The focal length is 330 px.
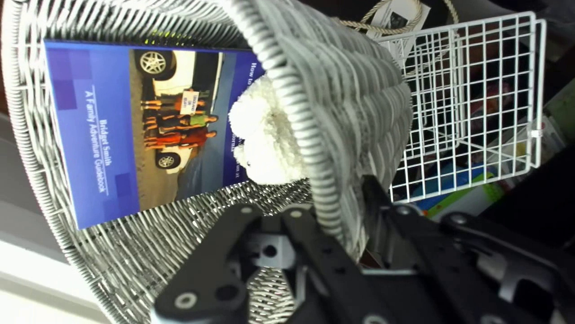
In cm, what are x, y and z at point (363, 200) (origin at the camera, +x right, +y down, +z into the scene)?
(3.4, 1.7, 15.5)

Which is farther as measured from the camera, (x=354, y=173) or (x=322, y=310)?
(x=354, y=173)

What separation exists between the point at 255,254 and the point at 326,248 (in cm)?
2.2

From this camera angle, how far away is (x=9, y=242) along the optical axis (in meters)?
0.52

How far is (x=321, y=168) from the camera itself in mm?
114

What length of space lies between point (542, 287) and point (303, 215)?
0.07m

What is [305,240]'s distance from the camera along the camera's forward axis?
0.348ft

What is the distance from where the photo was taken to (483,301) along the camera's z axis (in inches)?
2.93

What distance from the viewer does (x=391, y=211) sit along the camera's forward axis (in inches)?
5.02

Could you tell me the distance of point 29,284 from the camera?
53.6 cm

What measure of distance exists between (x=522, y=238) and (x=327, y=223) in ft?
0.21

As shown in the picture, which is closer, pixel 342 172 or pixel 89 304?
pixel 342 172

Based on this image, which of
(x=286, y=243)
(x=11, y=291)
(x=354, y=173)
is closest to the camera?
(x=286, y=243)

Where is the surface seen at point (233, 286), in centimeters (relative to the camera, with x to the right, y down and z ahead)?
(-1.5, 3.3, 8.9)

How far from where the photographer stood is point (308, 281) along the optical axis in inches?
3.81

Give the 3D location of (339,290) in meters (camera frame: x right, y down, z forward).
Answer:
(0.012, 0.031, 0.080)

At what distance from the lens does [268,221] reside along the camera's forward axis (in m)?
0.12

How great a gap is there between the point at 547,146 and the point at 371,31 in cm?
70.8

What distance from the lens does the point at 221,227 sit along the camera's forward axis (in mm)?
112

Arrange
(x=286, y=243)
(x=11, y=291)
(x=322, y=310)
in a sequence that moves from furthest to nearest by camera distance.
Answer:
1. (x=11, y=291)
2. (x=286, y=243)
3. (x=322, y=310)

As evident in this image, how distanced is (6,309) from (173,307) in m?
0.61

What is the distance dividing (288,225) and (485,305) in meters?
0.06
